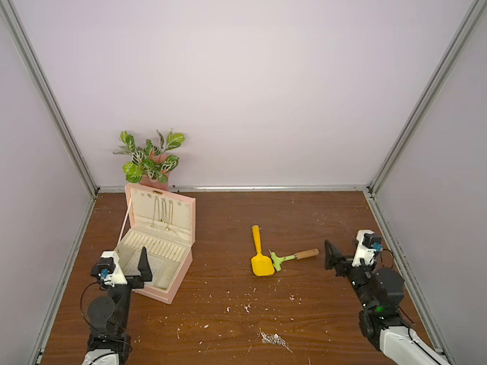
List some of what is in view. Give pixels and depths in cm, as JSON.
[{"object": "silver pearl jewelry chain", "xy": [275, 338], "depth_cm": 85.2}, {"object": "potted plant pink vase", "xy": [149, 165], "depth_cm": 90.6}, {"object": "green rake wooden handle", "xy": [277, 261], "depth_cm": 101.5}, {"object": "yellow toy shovel", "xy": [262, 264], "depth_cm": 99.8}]
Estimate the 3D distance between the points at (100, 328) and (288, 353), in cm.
51.6
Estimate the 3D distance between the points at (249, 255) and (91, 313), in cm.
56.0
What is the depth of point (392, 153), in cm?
110.5
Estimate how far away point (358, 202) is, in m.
1.199
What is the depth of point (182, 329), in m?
0.869
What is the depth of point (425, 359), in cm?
50.6
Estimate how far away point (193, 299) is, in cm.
93.9
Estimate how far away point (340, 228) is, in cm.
111.2
